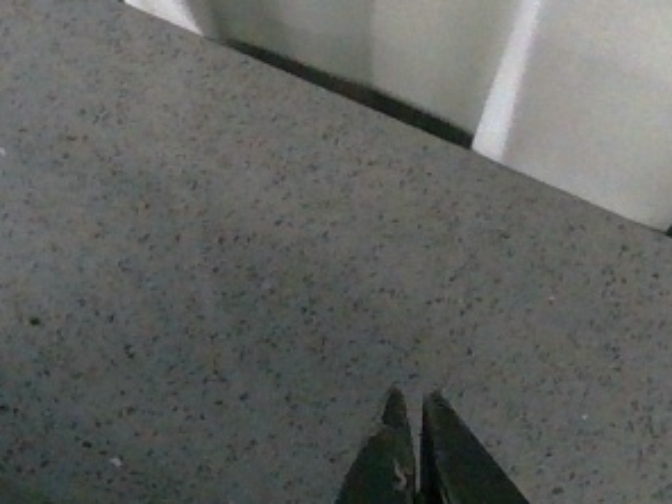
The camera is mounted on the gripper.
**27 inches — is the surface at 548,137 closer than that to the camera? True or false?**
True.

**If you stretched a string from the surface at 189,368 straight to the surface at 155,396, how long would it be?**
~0.7 inches.

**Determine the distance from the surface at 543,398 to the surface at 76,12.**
~11.4 inches.

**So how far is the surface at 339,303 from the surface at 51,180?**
~5.6 inches.

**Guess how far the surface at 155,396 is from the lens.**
~14.1 inches.

